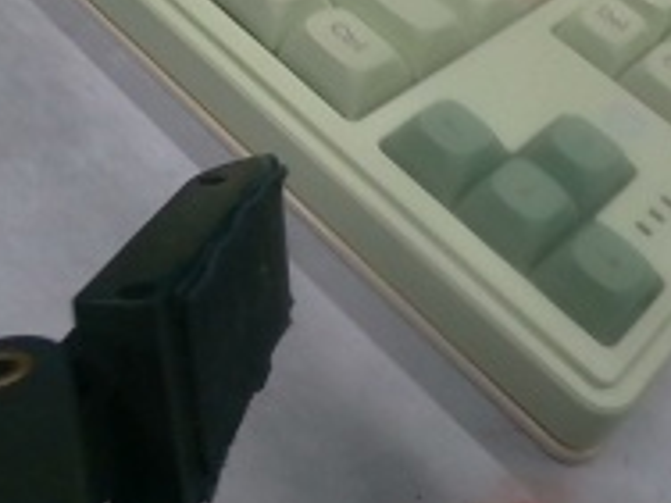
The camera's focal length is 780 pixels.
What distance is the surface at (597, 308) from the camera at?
13.2 cm
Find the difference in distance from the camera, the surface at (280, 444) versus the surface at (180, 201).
4.7 cm
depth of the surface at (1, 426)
6.7 cm
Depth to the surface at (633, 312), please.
13.3 cm
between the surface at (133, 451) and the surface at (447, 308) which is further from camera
the surface at (447, 308)
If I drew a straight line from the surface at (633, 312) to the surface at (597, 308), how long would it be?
0.7 cm
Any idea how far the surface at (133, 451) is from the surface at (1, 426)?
1.3 cm
